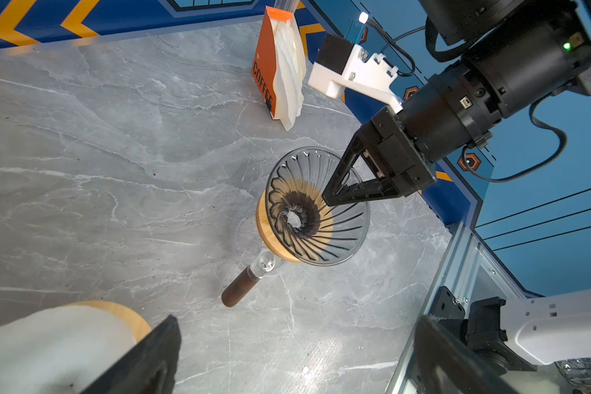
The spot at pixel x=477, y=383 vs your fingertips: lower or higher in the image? Lower.
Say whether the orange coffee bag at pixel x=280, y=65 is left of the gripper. Yes.
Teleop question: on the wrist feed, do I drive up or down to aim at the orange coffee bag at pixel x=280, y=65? up
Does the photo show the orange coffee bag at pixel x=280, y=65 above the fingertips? Yes.
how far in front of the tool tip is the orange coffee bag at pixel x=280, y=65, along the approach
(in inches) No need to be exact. 16
